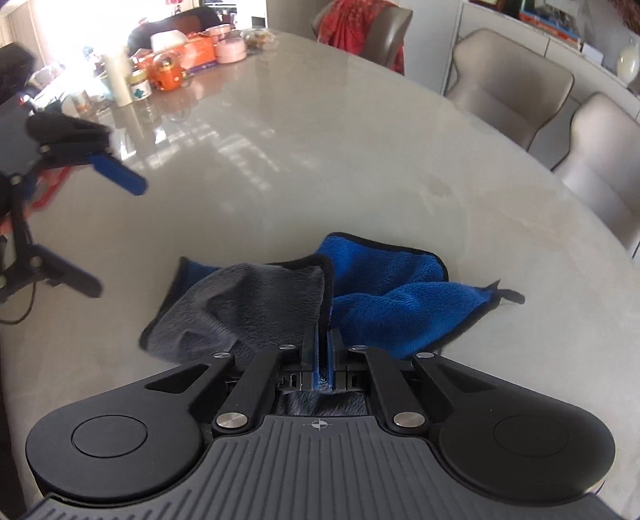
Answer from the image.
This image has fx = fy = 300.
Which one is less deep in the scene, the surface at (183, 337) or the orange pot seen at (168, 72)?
When the surface at (183, 337) and the orange pot seen at (168, 72) are compared by distance to the camera, the closer is the surface at (183, 337).

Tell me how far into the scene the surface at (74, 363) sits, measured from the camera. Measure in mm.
Relative to the camera, the surface at (74, 363) sits at a depth of 207 mm.

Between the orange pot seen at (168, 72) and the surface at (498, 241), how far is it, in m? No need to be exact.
The distance separating the surface at (498, 241) and the orange pot seen at (168, 72) is roughly 0.71 m.

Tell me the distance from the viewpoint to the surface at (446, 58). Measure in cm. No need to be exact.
The distance from the camera to the surface at (446, 58) is 107 cm.

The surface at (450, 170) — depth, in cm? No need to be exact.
Seen from the camera, the surface at (450, 170) lies at a depth of 36 cm.

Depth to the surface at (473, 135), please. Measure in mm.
Looking through the camera, the surface at (473, 135) is about 420 mm away.

